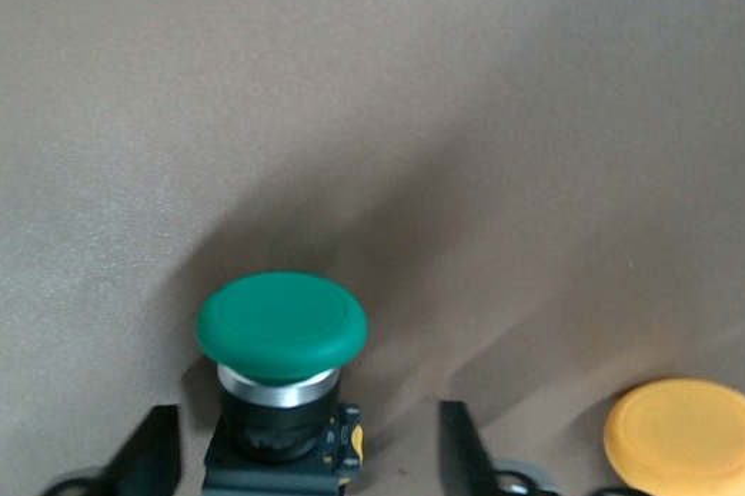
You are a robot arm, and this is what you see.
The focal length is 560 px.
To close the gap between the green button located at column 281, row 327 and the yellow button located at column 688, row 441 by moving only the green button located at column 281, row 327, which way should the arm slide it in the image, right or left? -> right
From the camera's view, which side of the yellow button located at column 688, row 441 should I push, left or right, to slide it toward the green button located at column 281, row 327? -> right
